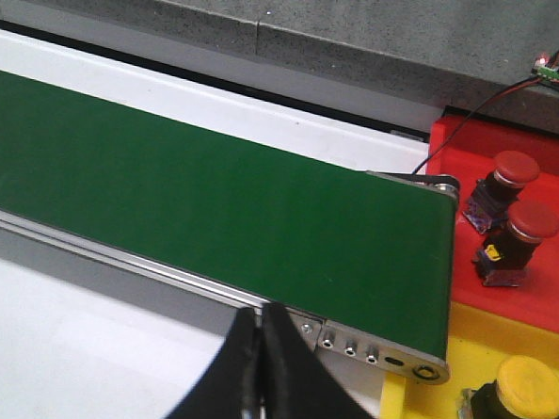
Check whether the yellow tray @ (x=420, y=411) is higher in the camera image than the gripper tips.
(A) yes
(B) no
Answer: (B)
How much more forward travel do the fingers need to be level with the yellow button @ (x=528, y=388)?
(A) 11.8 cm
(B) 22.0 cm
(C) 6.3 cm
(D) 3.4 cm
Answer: (A)
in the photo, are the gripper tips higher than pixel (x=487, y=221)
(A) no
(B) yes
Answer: (A)
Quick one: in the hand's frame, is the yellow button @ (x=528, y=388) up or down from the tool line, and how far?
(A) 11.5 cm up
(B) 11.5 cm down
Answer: (B)
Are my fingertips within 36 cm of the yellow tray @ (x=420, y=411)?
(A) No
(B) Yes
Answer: (B)
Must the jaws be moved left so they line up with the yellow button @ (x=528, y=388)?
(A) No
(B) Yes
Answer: (A)
